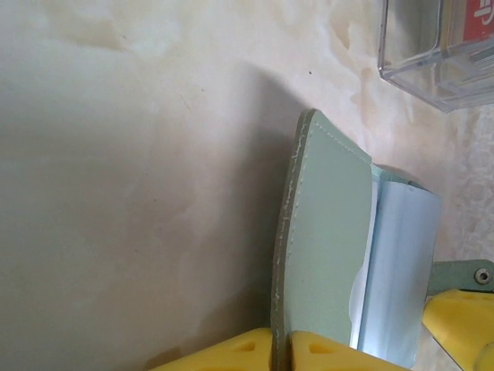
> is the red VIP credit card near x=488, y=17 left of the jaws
Nope
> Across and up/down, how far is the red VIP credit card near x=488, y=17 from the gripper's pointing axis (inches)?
right: 2.6, up: 3.2
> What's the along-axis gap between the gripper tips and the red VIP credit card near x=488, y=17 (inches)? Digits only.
2.4
